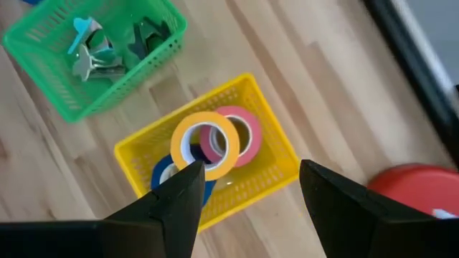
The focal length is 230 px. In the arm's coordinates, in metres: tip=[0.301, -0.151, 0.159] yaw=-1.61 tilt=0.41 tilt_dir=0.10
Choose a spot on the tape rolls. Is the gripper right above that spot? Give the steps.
Tape rolls: pixel (214, 146)
Spot straight below the gripper: (251, 154)
Error right in the image ≈ -0.036 m
Error up in the image ≈ 0.008 m
Image right, in the arm's axes = (cos(yaw), sin(yaw)) = (cos(-1.61), sin(-1.61)) = (-0.039, -0.999)
Image up, in the arm's axes = (-sin(yaw), cos(yaw)) = (0.999, -0.039)
Move = error right · image right + error up · image up = -0.036 · (-0.039, -0.999) + 0.008 · (0.999, -0.039) = (0.009, 0.036) m
Target = tip + move = (0.301, -0.151) + (0.009, 0.036) = (0.310, -0.115) m
Distance to move = √(0.009² + 0.036²) = 0.037 m
Lined up (within 0.02 m)? 0.037 ≥ 0.02, so no
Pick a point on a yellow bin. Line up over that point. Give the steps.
Yellow bin: pixel (135, 164)
Spot straight below the gripper: (251, 154)
Error right in the image ≈ -0.119 m
Error up in the image ≈ -0.012 m
Image right, in the arm's axes = (cos(yaw), sin(yaw)) = (cos(-1.61), sin(-1.61)) = (-0.039, -0.999)
Image up, in the arm's axes = (-sin(yaw), cos(yaw)) = (0.999, -0.039)
Move = error right · image right + error up · image up = -0.119 · (-0.039, -0.999) + (-0.012) · (0.999, -0.039) = (-0.007, 0.119) m
Target = tip + move = (0.301, -0.151) + (-0.007, 0.119) = (0.294, -0.032) m
Distance to move = √((-0.007)² + 0.119²) = 0.119 m
Lined up already (within 0.02 m)? 0.119 ≥ 0.02, so no
